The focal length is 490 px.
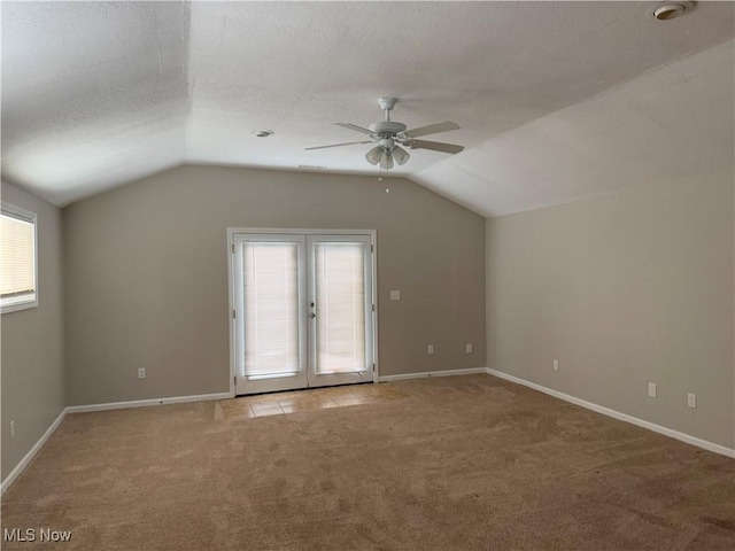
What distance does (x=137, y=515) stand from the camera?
305cm

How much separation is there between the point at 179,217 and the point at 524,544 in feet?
15.4

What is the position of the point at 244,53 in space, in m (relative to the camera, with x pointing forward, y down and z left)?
(2.67, -1.20, 0.67)

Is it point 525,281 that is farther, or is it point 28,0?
point 525,281

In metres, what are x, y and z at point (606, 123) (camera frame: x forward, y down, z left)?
(3.79, -1.17, -1.84)

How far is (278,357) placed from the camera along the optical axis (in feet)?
19.8

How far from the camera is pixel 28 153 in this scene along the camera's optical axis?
3.15 metres

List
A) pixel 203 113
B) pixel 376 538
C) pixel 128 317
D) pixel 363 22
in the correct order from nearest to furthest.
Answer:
pixel 363 22 < pixel 376 538 < pixel 203 113 < pixel 128 317

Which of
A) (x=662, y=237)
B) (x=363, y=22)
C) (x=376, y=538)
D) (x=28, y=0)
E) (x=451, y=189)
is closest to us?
(x=28, y=0)

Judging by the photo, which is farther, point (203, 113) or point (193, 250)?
point (193, 250)

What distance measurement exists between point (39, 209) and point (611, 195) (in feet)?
17.6

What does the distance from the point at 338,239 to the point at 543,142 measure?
278cm

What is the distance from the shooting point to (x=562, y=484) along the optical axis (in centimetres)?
341

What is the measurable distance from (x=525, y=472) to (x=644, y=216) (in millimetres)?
2611

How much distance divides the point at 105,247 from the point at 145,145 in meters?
1.76

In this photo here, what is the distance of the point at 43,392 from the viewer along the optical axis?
4.38 meters

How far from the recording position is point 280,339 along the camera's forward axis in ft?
19.7

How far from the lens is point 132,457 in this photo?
4008mm

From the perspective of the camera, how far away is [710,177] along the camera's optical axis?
3965 mm

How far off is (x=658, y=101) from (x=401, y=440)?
326 centimetres

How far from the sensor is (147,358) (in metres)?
5.49

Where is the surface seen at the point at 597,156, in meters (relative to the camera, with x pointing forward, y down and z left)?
(4.33, -1.04, -2.02)

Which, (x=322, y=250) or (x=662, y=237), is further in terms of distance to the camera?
(x=322, y=250)
